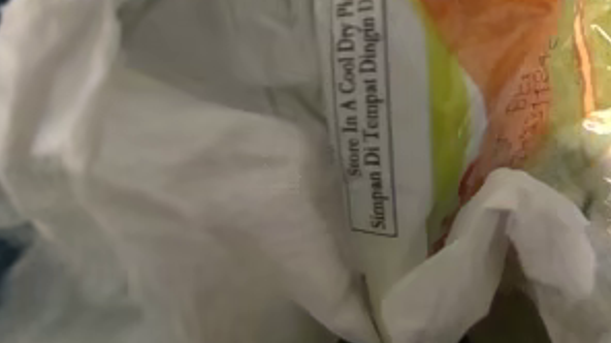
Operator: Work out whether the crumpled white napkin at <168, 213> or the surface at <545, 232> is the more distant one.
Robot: crumpled white napkin at <168, 213>
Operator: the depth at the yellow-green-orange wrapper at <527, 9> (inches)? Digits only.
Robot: 3.2
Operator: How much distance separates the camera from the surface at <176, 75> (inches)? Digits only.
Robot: 3.8
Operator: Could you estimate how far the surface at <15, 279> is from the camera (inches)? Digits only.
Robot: 4.7
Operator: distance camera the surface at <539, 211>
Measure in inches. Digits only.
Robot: 2.9
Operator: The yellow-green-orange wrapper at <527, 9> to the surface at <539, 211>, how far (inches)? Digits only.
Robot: 1.1
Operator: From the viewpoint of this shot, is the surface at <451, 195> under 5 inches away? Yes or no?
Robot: yes
